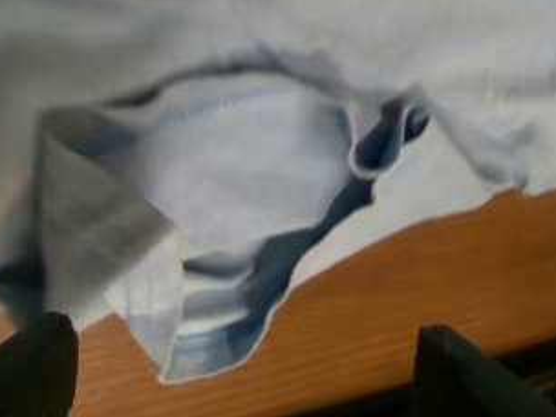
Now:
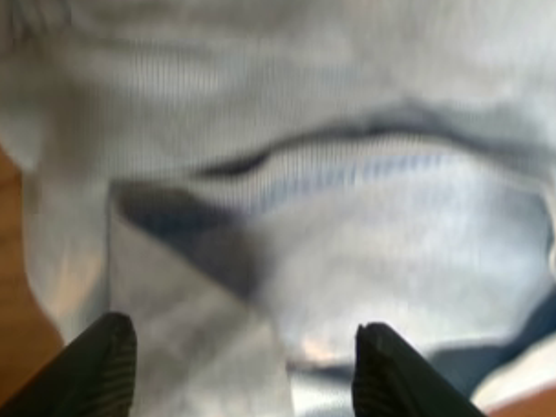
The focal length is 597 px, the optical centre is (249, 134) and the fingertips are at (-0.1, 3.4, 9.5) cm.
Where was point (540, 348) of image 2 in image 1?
[337, 228]
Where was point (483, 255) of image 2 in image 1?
[302, 163]
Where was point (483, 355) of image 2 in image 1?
[299, 239]
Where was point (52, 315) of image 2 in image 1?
out of view
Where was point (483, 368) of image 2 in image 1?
[299, 250]
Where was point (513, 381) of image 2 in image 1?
[318, 258]
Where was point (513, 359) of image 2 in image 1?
[319, 240]
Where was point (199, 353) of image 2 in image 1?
[125, 252]
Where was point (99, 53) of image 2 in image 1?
[38, 6]
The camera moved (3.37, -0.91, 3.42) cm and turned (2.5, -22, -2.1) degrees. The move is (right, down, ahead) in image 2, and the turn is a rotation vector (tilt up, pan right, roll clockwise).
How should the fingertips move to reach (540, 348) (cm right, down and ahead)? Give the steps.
Same point in image 1: (337, 228)
Lens distortion: small
Corrected for the turn = (337, 228) rotated by (-2.5, 22, 2.1) degrees = (596, 279)
Parallax in y = 279 - 348 = -69 px
Pixels from centre = 279 - 134 = 145 px
Depth = (focal length * move down - pixels from centre * move ahead) / parallax = (597 * (-0.91) - 145 * 3.42) / (-69) = (-543.27 - 495.9) / (-69) = -1039.17 / (-69) = 15.1 cm
Right of the camera = (x - centre x) * depth / focal length = (540 - 249) * 15.1 / 597 = 7.4 cm
Down from the camera = (y - centre y) * depth / focal length = (348 - 134) * 15.1 / 597 = 5.4 cm
From the fingertips = (right, down, depth) - fingertips = (7.4, 5.4, 15.1) - (-0.1, 3.4, 9.5) = (7.5, 2.0, 5.6) cm
Would the fingertips close on that exact spot? no
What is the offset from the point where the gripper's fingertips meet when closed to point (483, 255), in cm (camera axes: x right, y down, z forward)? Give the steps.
Same point in image 1: (302, 163)
Lens distortion: small
Corrected for the turn = (302, 163) rotated by (-2.5, 22, 2.1) degrees = (553, 201)
Parallax in x = 553 - 483 = 70 px
Pixels from centre = 553 - 249 = 304 px
Depth = (focal length * move right - pixels from centre * move ahead) / parallax = (597 * 3.37 - 304 * 3.42) / 70 = (2011.89 - 1039.68) / 70 = 972.21 / 70 = 13.9 cm
Right of the camera = (x - centre x) * depth / focal length = (483 - 249) * 13.9 / 597 = 5.4 cm
Down from the camera = (y - centre y) * depth / focal length = (255 - 134) * 13.9 / 597 = 2.8 cm
From the fingertips = (right, down, depth) - fingertips = (5.4, 2.8, 13.9) - (-0.1, 3.4, 9.5) = (5.5, -0.6, 4.4) cm
Would the fingertips close on that exact spot? no
